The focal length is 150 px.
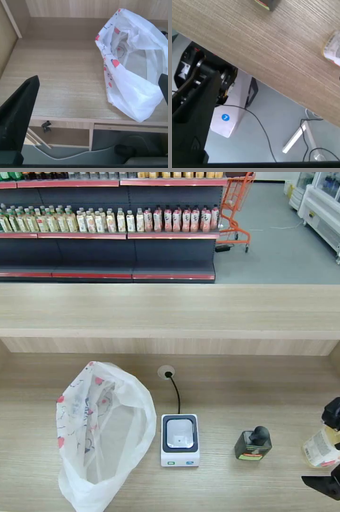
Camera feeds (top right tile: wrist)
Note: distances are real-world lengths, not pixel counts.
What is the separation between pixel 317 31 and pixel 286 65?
0.08 m

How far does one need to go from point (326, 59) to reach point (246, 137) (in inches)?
43.96

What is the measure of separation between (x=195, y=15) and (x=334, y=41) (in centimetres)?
24.7

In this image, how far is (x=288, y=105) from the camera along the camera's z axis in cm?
114.1

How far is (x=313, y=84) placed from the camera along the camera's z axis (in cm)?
29.7

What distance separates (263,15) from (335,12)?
0.13 meters

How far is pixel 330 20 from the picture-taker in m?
0.26

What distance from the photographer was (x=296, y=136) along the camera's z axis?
3.899ft

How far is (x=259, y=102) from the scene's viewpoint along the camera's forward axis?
45.50 inches

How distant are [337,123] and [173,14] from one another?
15.45 inches

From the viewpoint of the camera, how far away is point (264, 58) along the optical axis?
29.2 cm

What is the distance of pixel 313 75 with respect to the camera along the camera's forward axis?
291 millimetres

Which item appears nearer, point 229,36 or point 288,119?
point 229,36

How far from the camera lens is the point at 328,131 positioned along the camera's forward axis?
1.18 meters

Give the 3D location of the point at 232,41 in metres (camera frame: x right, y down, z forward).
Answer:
(-0.043, -0.080, 0.290)

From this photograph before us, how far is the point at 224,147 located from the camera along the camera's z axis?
4.256 ft

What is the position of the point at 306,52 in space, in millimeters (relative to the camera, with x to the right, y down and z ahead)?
(95, -60, 280)

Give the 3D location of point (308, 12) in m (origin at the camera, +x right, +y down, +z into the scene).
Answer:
(0.093, -0.126, 0.261)

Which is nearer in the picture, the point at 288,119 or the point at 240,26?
the point at 240,26

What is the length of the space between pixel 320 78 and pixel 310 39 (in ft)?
0.26

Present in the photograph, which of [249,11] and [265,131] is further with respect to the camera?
[265,131]
